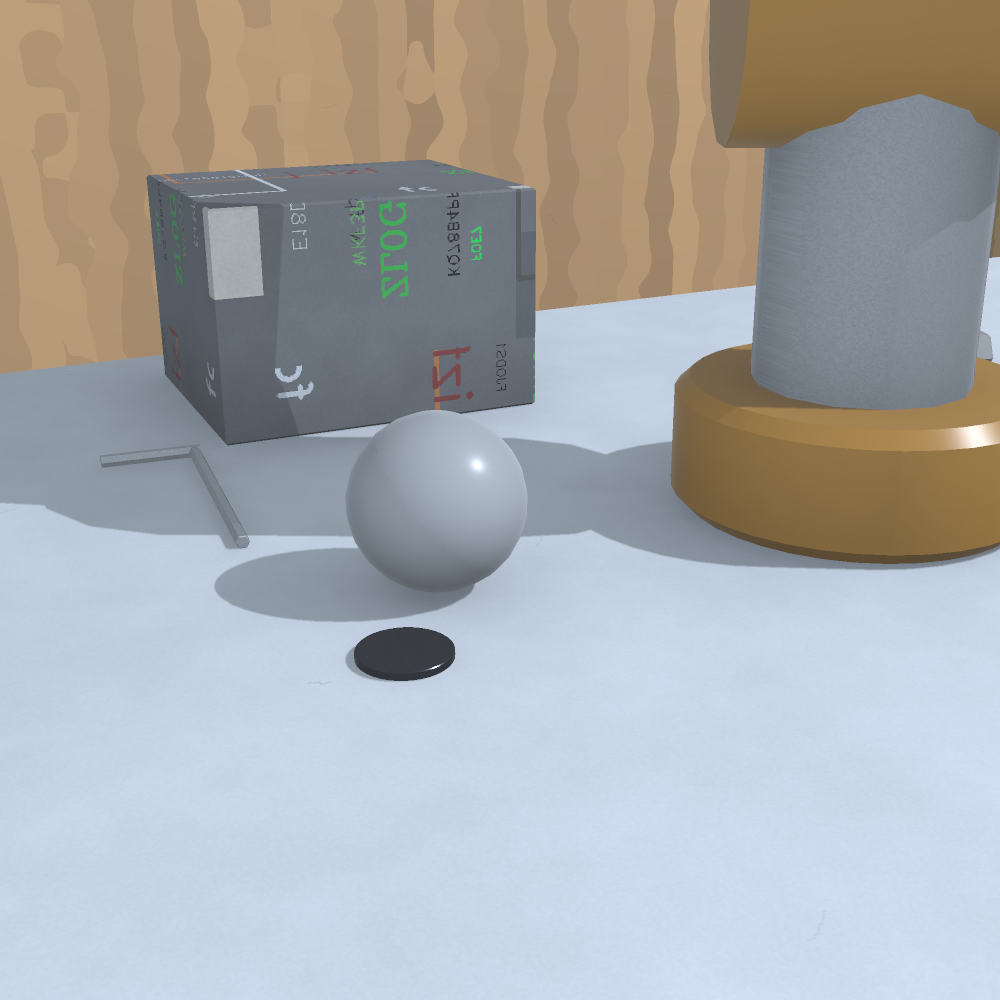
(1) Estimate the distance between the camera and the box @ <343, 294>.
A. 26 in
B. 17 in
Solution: B
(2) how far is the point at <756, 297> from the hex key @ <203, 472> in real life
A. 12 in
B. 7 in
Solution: B
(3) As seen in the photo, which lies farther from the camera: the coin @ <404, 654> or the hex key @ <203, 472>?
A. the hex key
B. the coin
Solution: A
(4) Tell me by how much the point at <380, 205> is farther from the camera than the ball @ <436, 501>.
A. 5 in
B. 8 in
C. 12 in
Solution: A
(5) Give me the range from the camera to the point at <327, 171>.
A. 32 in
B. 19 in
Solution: B
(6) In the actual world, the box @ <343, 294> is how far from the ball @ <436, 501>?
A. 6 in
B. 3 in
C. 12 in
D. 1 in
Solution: A
